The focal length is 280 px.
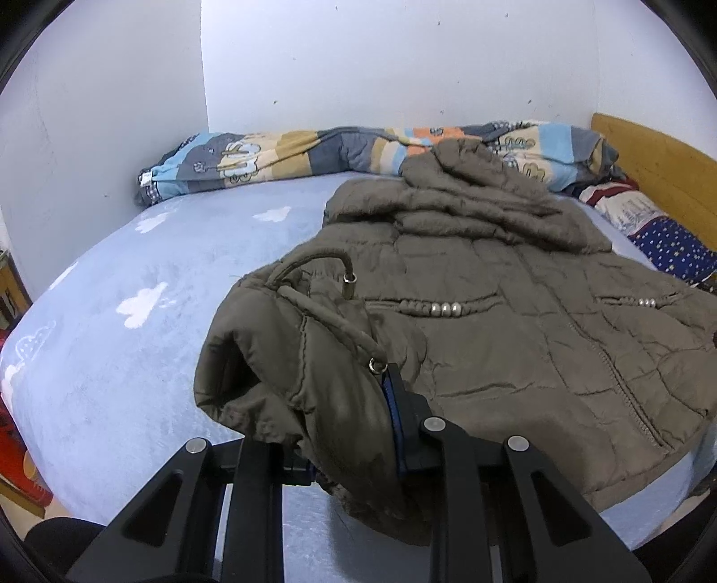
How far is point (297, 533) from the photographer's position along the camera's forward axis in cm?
11.7

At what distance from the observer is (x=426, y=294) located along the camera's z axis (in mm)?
245

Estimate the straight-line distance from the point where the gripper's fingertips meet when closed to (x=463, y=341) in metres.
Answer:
0.112

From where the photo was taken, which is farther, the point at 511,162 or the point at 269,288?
the point at 511,162

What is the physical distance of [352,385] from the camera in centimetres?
8.6

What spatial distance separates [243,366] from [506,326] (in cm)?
20.5

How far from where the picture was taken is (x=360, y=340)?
10.0 centimetres

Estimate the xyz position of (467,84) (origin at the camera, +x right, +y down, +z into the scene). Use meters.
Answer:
(0.471, -0.922, 0.835)

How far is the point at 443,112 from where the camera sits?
0.939 metres

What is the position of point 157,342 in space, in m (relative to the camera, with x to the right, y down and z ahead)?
(-0.214, 0.045, 0.238)

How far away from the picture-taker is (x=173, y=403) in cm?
18.1

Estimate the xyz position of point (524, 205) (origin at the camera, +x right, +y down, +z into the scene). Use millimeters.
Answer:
(252, -143, 340)

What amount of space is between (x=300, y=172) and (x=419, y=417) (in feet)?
2.465

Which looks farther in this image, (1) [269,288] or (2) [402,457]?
(1) [269,288]

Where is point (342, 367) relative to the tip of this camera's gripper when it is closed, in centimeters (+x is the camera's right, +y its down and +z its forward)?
(-0.4, -1.3, -4.3)

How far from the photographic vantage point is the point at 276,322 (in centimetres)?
8.1

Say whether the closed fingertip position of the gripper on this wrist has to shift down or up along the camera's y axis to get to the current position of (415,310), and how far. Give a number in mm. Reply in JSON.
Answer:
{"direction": "up", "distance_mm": 27}

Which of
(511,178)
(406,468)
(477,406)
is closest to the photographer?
(406,468)

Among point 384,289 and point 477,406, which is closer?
point 477,406

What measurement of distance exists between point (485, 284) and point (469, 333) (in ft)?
0.230

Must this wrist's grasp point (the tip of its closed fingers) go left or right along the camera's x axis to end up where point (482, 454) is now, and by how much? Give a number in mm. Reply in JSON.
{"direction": "right", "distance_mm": 39}

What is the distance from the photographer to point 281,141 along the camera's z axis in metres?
0.717

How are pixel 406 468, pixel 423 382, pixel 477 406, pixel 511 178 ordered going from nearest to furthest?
pixel 406 468 < pixel 477 406 < pixel 423 382 < pixel 511 178

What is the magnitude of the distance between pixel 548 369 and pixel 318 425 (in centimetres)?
18.8

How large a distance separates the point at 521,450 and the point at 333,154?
77.6 centimetres

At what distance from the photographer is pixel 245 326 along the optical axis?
0.240ft

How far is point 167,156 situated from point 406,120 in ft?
3.131
